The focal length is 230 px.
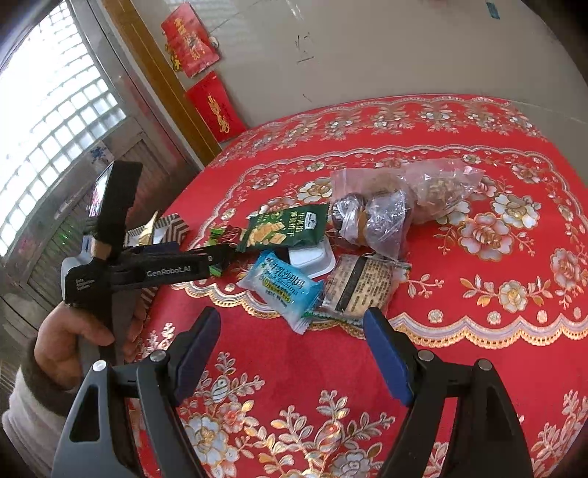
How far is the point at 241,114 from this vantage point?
0.659 meters

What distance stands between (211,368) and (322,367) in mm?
106

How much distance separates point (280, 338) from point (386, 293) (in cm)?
9.3

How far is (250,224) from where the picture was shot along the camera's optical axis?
0.835ft

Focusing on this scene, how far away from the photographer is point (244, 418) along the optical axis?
14.0 centimetres

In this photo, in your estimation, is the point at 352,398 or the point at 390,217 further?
the point at 390,217

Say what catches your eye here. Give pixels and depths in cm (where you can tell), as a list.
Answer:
- white plastic cup [312,259]: 20.0 cm
- red tablecloth [478,331]: 11.3 cm
- beige wall [368,55]
- barred window [48,121]

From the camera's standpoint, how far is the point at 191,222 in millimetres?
387

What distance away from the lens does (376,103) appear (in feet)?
1.453

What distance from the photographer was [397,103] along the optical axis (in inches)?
15.98

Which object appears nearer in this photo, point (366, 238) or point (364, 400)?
point (364, 400)

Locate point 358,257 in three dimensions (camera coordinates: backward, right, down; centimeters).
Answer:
(-17.3, 5.3, 0.7)

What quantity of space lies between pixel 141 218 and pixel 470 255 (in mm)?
808

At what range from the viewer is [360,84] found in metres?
0.464

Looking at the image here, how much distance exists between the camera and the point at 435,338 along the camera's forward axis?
12.7 centimetres

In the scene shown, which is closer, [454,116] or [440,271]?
[440,271]

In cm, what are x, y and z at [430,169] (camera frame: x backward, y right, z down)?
(-15.5, 11.6, -6.5)

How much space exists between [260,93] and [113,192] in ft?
2.068
